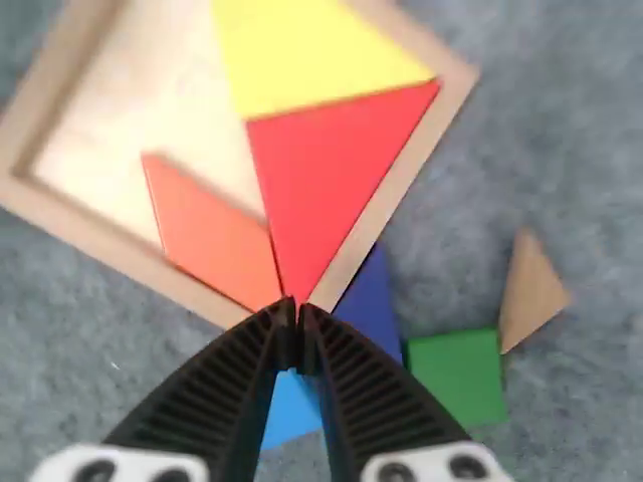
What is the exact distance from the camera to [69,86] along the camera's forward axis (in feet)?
0.478

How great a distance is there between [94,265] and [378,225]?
9.8cm

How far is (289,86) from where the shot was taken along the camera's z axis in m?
0.149

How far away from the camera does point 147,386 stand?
0.533 feet

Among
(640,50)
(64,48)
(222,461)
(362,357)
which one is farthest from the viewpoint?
(640,50)

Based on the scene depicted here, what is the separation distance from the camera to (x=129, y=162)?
153mm

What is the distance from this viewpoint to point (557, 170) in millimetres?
174

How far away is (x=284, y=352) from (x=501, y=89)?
12.4 centimetres

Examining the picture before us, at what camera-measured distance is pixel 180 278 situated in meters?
0.151

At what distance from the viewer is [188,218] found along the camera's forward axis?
0.491ft

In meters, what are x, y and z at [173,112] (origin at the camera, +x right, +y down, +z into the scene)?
(-0.048, -0.041, 0.152)

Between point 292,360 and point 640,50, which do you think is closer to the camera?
point 292,360

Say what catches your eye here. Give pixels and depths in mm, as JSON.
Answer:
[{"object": "red triangle", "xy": [322, 171], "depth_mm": 152}, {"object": "yellow triangle", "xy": [300, 50], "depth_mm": 148}, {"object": "green square", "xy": [457, 374], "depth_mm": 170}, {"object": "square wooden tray", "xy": [394, 192], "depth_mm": 158}, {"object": "plain tan triangle", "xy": [529, 291], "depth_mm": 169}]

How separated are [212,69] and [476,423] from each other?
0.158 metres

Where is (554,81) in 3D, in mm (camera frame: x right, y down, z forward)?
(88, -57, 169)

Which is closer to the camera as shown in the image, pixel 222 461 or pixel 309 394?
pixel 222 461

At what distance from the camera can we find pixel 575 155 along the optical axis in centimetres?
17.4

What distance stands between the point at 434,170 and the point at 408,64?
1.52 inches
